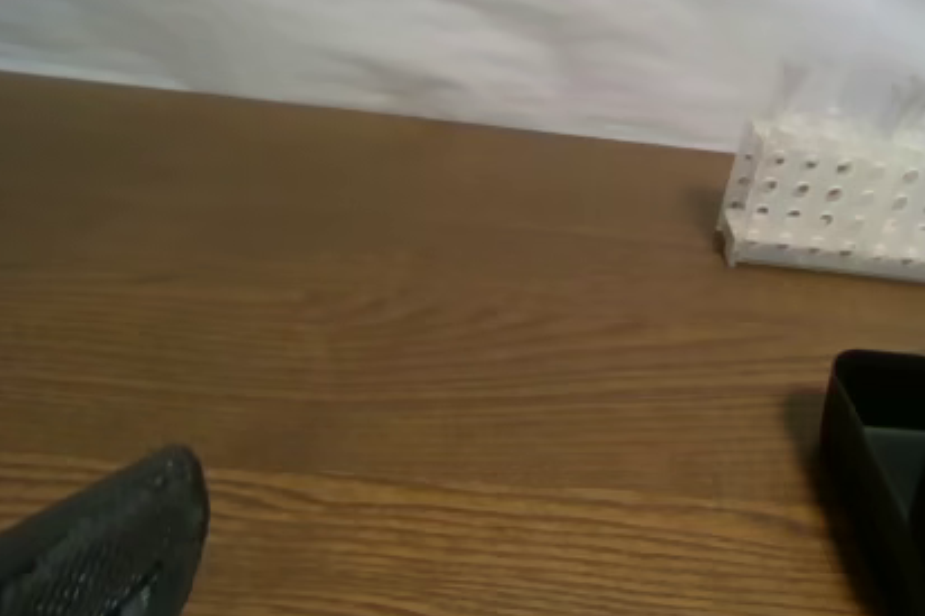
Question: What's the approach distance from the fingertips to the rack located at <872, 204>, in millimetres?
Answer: 363 millimetres

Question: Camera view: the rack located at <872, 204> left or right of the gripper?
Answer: right

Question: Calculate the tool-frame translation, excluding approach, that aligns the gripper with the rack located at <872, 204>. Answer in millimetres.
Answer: 197 millimetres to the right / 123 millimetres down

